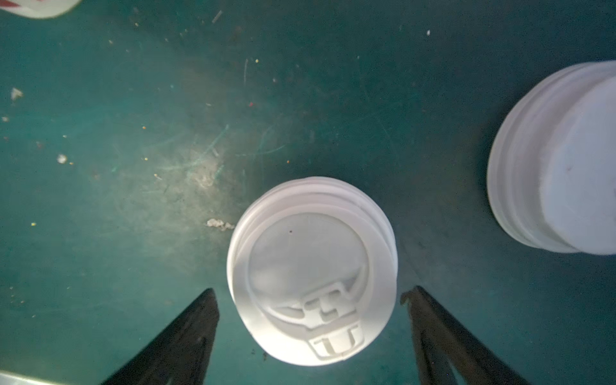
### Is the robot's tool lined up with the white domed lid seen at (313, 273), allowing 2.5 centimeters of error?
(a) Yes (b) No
a

